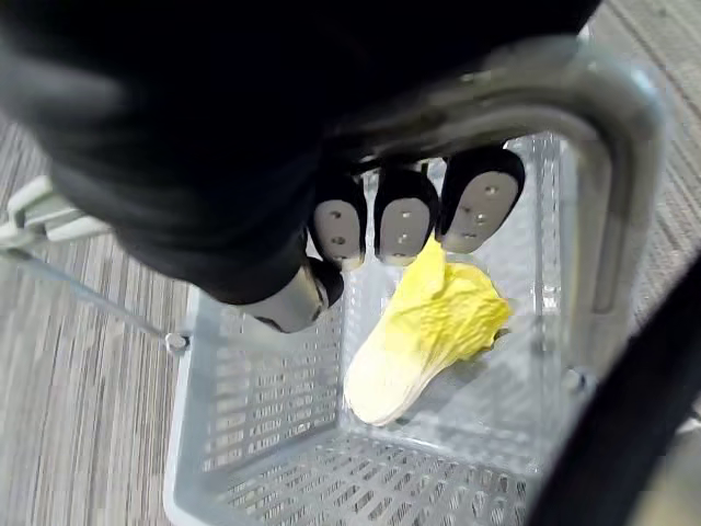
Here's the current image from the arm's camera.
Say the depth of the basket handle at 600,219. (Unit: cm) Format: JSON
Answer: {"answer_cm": 7.2}
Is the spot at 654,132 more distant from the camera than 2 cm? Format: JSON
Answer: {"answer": true}
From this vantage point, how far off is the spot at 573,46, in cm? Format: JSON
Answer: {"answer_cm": 5.3}
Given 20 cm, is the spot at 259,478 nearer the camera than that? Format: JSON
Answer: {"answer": false}
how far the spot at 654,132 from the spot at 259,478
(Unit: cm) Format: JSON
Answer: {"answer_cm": 32.1}
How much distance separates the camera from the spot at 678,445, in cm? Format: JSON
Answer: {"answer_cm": 26.0}
